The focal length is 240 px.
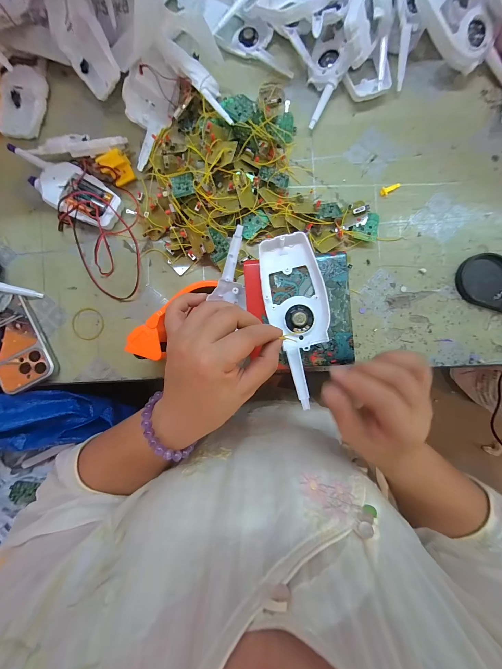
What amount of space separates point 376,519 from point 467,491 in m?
0.136

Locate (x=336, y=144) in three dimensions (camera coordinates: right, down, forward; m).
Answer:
(0.121, -0.268, 0.344)

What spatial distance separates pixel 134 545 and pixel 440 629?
20.2cm

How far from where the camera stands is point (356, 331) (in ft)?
1.109

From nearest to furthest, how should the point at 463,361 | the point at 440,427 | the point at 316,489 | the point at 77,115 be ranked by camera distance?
the point at 316,489 < the point at 463,361 < the point at 77,115 < the point at 440,427

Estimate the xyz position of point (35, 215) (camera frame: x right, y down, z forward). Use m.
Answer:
(-0.326, -0.180, 0.371)

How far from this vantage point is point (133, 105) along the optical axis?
331 mm

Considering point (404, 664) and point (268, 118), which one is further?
point (268, 118)

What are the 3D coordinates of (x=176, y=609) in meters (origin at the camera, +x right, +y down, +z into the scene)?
(-0.044, 0.165, 0.147)

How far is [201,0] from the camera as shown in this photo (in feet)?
1.131

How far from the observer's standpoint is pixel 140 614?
0.143 metres

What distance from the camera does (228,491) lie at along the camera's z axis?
0.214 metres

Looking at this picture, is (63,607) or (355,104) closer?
(63,607)

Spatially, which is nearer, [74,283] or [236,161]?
[236,161]

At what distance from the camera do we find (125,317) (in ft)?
1.187

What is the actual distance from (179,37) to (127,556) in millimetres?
615

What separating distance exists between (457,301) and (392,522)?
284 mm

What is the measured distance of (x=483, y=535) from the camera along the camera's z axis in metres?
0.233

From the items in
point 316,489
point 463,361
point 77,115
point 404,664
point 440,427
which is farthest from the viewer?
point 440,427

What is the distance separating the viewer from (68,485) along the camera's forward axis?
9.72 inches

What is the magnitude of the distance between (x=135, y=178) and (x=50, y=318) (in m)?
0.247

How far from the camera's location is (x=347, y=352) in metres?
0.248

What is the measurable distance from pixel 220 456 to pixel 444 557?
0.214m
